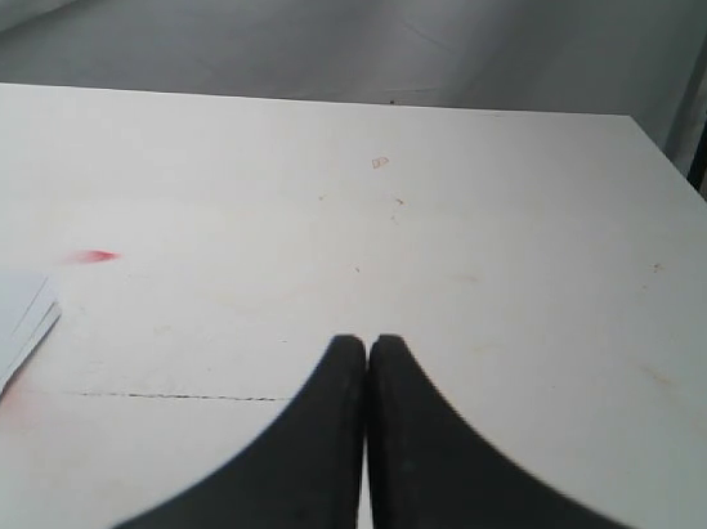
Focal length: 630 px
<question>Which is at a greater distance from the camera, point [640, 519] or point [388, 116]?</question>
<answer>Point [388, 116] is the more distant one.</answer>
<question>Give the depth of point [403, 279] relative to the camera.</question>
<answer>It's roughly 17.2 inches from the lens.</answer>
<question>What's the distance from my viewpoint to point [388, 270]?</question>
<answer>Roughly 17.5 inches from the viewpoint.</answer>
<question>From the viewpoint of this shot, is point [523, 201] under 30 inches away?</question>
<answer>yes</answer>
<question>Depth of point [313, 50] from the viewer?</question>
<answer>Approximately 36.1 inches.</answer>
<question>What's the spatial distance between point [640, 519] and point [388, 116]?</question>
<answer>About 17.8 inches, straight-line.</answer>
